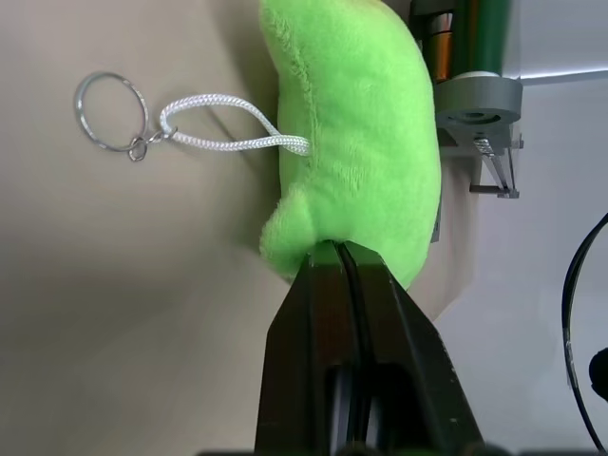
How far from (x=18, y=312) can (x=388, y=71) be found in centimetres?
9.6

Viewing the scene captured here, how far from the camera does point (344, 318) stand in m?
0.066

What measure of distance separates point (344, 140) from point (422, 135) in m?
0.023

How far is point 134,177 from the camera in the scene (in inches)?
3.45

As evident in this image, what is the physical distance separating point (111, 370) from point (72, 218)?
0.120 feet

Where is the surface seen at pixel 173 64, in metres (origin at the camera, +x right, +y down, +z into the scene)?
(-0.033, -0.041, 0.093)

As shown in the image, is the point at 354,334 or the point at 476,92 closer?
the point at 354,334

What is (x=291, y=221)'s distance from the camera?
98 mm

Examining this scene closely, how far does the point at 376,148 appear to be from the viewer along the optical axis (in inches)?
3.87

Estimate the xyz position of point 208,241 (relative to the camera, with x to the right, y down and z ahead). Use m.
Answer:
(-0.027, 0.003, 0.105)

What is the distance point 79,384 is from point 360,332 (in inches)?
2.47

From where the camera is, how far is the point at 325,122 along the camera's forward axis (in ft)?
0.319

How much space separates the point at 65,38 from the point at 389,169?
0.078 metres

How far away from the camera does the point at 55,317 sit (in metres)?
0.076

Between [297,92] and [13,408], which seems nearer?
[13,408]

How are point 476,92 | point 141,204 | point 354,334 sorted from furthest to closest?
1. point 476,92
2. point 141,204
3. point 354,334

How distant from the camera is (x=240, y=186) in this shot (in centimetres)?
11.5

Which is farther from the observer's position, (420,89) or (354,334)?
(420,89)

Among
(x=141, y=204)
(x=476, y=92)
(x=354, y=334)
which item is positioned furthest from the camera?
(x=476, y=92)

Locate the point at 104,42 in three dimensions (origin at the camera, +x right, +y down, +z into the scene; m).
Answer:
(-0.043, -0.040, 0.080)

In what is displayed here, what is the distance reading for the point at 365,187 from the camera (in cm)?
9.8

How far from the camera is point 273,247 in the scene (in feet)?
0.329

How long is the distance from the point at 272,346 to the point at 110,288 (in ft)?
0.145
